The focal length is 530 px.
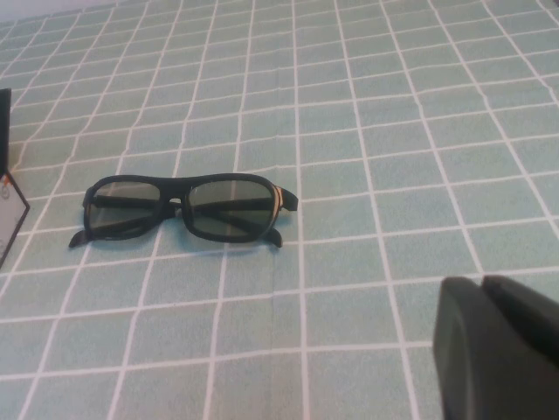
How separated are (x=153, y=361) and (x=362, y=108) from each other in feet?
0.887

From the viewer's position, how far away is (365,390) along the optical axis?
255 millimetres

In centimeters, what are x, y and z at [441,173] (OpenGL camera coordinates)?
(11.3, 3.3, -36.7)

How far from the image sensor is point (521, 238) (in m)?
0.313

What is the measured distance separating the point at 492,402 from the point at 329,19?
1.915 feet

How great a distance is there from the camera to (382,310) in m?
0.288

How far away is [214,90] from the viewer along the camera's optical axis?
514 millimetres

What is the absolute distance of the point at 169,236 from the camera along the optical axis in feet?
1.184

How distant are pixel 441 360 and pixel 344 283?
0.191 metres

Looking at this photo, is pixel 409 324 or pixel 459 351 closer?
pixel 459 351

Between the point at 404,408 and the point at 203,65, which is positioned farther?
the point at 203,65

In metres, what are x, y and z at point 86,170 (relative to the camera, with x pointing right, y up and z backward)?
(-0.159, 0.042, -0.443)

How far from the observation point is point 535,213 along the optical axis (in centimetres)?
32.6

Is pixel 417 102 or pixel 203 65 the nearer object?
pixel 417 102

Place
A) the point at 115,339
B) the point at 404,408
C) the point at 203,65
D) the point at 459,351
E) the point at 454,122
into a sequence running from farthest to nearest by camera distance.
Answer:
the point at 203,65, the point at 454,122, the point at 115,339, the point at 404,408, the point at 459,351

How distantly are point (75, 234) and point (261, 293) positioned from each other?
156mm

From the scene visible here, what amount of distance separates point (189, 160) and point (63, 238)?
4.45 inches

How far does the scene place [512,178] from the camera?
353 millimetres

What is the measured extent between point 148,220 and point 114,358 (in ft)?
0.350

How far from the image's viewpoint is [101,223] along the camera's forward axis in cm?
38.0

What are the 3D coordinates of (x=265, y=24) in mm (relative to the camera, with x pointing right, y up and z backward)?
(-14, 227, -617)

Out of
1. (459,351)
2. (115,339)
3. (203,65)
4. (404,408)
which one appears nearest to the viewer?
(459,351)

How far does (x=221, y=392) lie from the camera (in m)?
0.266
